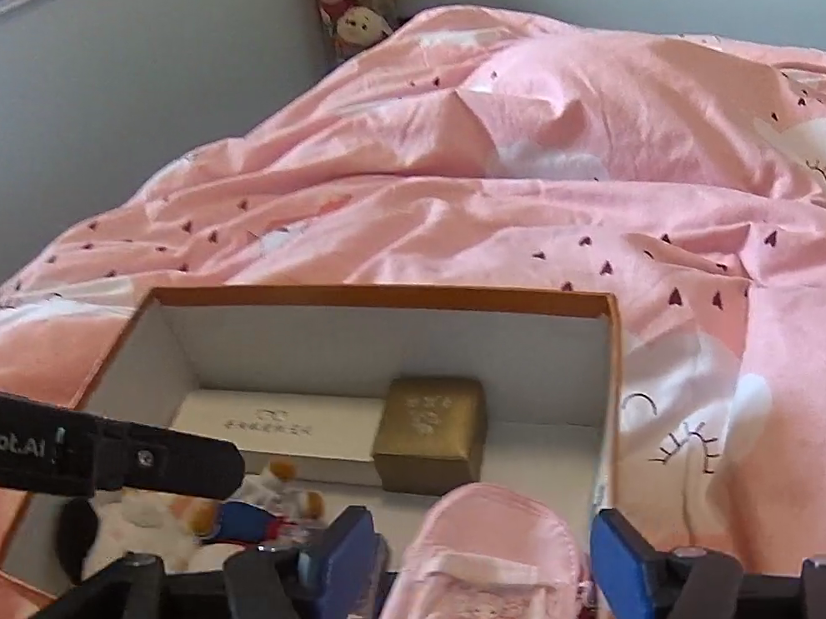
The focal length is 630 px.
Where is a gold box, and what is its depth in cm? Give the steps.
Position in the image: (433, 426)
Endpoints: (425, 494), (434, 377)
Span in pixels = sqrt((434 - 425)**2 + (494 - 377)**2) = 117 px
Real span ~ 7.2 cm
Depth = focal length * real span / span in pixels = 630 * 7.2 / 117 = 38.8 cm
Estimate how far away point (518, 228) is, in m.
0.542
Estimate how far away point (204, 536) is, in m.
0.307
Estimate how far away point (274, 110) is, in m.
1.862
